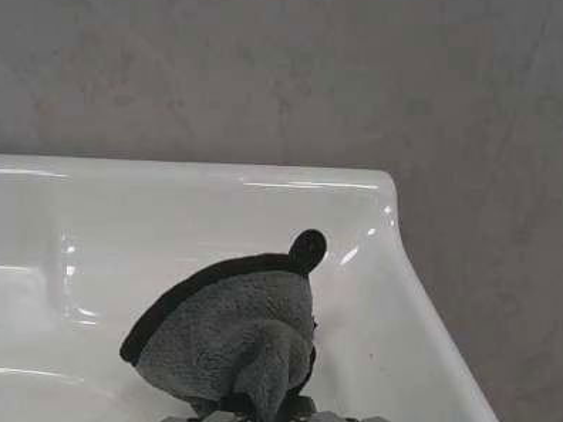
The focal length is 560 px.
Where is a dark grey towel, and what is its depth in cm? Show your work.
Pixel: (225, 337)
Endpoints: (185, 281), (313, 354)
Apparent size = sqrt((313 - 185)^2 + (354 - 281)^2) = 147 px
Real size: about 5.2 cm
Distance = focal length * real size / apparent size = 560 * 5.2 / 147 = 19.8 cm
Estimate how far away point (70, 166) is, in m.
0.346
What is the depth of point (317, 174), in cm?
36.1
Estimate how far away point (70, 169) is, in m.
0.345
